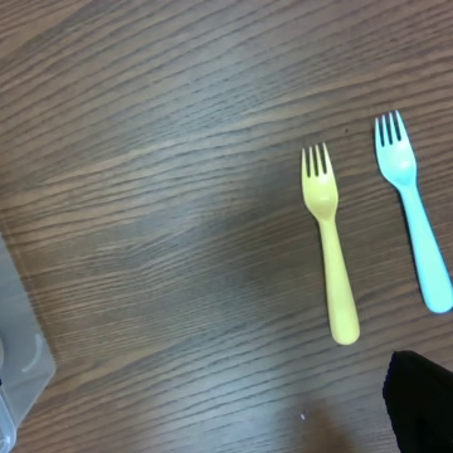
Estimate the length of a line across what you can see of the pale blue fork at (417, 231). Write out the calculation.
Real size ≈ 15.7 cm
Edge pixels: (383, 115), (441, 312)
Apparent size = √((441 − 383)² + (312 − 115)²) = 205 px
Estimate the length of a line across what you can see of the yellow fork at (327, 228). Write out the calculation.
Real size ≈ 15.8 cm
Edge pixels: (311, 147), (350, 343)
Apparent size = √((350 − 311)² + (343 − 147)²) = 200 px
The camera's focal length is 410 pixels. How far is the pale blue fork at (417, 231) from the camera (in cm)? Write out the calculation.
Distance = focal length × real size ÷ apparent size = 410 × 15.7 ÷ 205 = 31.4 cm
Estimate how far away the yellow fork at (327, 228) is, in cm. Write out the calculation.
Distance = focal length × real size ÷ apparent size = 410 × 15.8 ÷ 200 = 32.4 cm
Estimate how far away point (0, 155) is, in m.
0.343
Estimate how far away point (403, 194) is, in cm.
30.2
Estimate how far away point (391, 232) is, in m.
0.314
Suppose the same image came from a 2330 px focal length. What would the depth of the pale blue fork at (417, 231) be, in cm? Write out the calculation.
Distance = focal length × real size ÷ apparent size = 2330 × 15.7 ÷ 205 = 178.4 cm
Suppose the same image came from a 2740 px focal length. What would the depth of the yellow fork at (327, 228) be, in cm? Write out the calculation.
Distance = focal length × real size ÷ apparent size = 2740 × 15.8 ÷ 200 = 216.5 cm
